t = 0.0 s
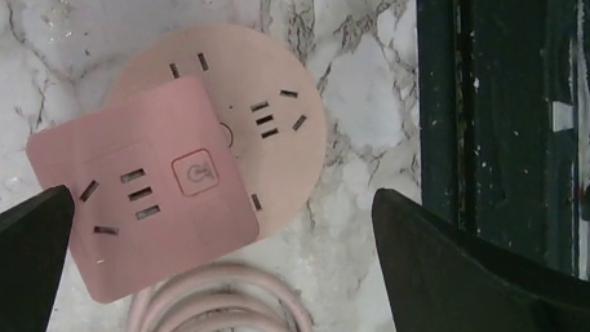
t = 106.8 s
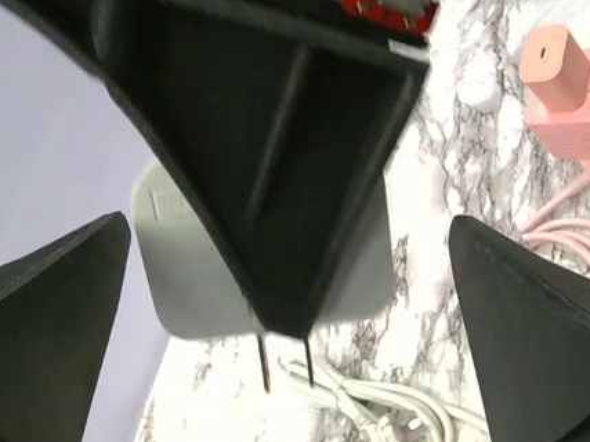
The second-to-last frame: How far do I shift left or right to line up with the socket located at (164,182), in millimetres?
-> Left 19 mm.
